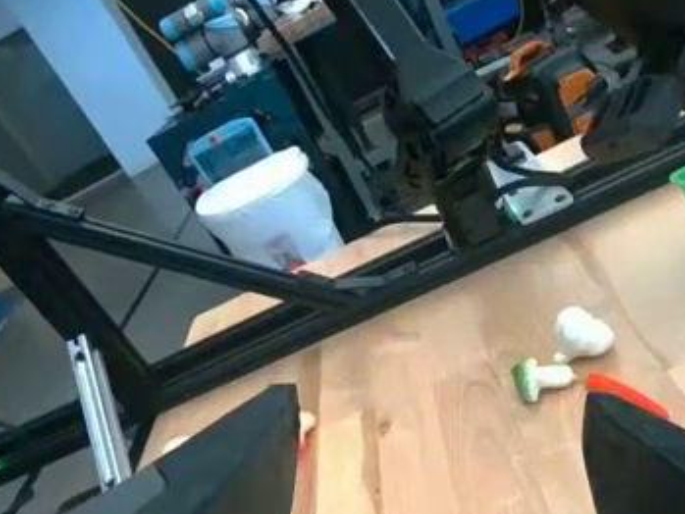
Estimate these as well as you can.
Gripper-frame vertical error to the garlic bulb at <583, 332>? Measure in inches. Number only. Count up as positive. -4.1
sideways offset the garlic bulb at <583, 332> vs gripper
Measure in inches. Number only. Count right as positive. 4.5
